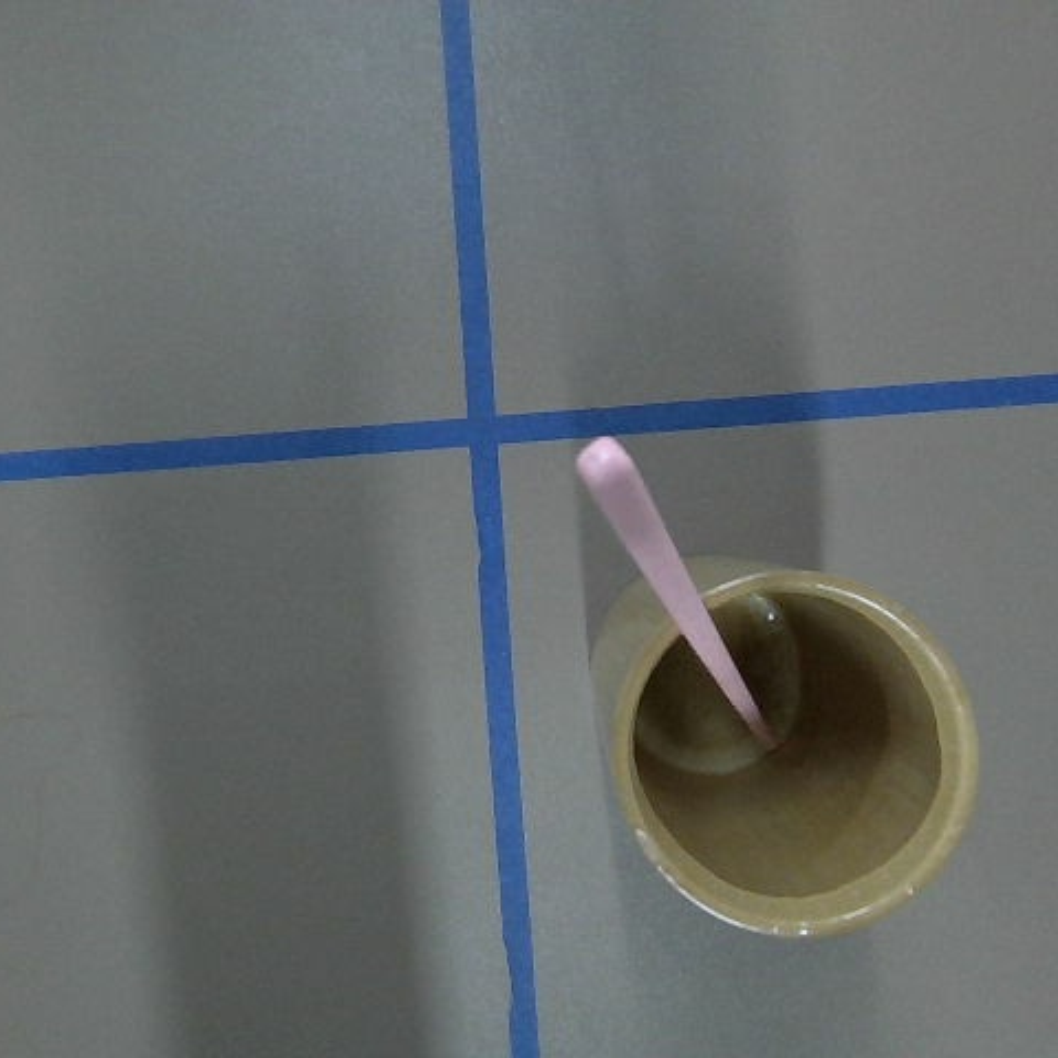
Judging by the image, how wide do you think the tan cup is? Reply in plain English. Answer: Side to side, the width of the tan cup is about 7.9 cm.
